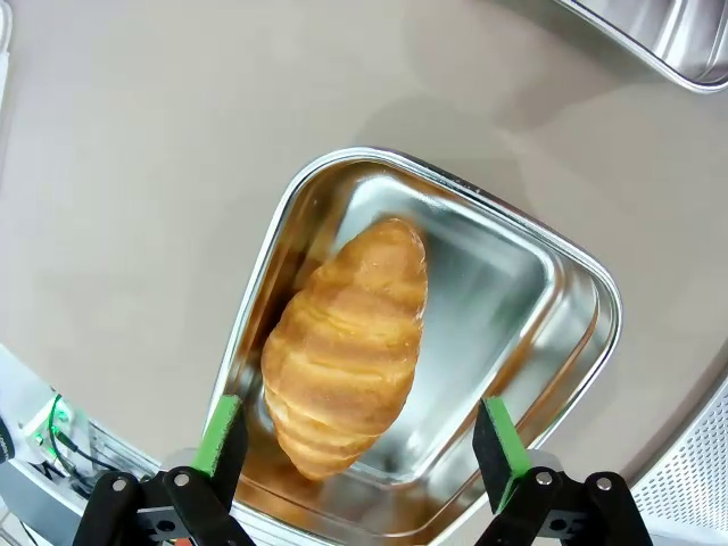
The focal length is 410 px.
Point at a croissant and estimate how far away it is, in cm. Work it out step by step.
Location: (346, 341)
Edges: (285, 308), (412, 383)
Size in pixels = sqrt((412 - 285)^2 + (383 - 308)^2) = 147 px
True size ≈ 6.3 cm
Distance from the camera = focal length * true size / size in pixels = 410 * 6.3 / 147 = 17.6 cm
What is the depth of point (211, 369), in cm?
22.6
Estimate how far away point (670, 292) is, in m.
0.171
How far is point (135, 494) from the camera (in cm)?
7.8
